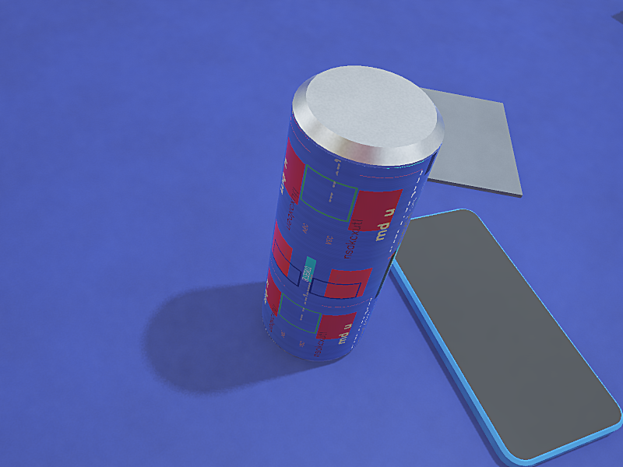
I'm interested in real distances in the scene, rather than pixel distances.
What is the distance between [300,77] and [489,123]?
146 mm

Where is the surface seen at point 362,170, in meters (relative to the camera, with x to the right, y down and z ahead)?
(0.016, -0.020, 0.178)

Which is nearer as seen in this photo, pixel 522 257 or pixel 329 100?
pixel 329 100

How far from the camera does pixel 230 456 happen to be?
23.8 cm

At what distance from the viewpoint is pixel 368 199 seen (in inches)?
7.36

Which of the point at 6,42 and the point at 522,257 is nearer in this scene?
the point at 522,257

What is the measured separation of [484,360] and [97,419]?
0.181 m

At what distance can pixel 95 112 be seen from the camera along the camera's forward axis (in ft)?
1.214

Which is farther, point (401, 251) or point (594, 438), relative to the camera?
point (401, 251)

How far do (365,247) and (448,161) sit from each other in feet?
0.661

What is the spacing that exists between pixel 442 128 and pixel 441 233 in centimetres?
14.8

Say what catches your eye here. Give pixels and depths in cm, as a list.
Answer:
- can [344, 204]: 18.9 cm

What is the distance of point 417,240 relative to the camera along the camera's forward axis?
32.5 cm

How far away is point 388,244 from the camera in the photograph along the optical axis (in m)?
0.212

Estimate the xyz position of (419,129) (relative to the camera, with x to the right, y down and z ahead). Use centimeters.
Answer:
(3.5, -3.4, 18.4)

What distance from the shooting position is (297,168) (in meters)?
0.193

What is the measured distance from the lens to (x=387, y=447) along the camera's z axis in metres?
0.251

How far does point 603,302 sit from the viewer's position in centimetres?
32.6
